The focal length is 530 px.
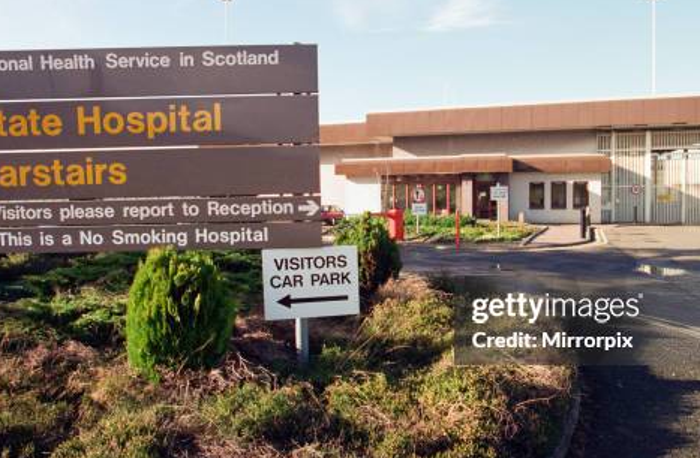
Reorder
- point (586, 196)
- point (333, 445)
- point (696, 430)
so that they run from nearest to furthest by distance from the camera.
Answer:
point (333, 445)
point (696, 430)
point (586, 196)

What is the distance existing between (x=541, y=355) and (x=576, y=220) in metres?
27.9

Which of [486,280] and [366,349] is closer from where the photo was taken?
[366,349]

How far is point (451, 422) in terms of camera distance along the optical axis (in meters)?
4.00

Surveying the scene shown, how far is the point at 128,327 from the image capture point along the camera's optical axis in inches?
191

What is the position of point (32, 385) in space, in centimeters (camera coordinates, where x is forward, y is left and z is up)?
(472, 274, -135)

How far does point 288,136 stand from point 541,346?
11.5 ft

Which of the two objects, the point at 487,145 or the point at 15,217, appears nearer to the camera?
the point at 15,217

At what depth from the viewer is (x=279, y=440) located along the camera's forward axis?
3.91 metres

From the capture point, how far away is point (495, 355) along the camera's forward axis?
5323 mm

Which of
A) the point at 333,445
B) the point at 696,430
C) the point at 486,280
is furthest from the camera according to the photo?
the point at 486,280

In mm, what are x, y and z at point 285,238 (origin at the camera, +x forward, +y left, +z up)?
(5389, 649, -97)

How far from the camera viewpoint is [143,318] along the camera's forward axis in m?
4.66

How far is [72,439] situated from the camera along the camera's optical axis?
380cm

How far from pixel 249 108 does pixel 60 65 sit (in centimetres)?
190

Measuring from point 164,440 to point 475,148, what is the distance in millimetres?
31908

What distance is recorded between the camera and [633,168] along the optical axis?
3103cm

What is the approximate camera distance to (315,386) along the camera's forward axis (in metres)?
4.83

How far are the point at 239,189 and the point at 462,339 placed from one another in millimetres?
2887

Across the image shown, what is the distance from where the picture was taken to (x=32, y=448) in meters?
3.68

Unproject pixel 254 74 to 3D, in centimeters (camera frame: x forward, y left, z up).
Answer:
(525, 95, 154)

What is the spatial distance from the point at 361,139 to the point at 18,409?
114 feet

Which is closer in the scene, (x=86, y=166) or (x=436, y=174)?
(x=86, y=166)
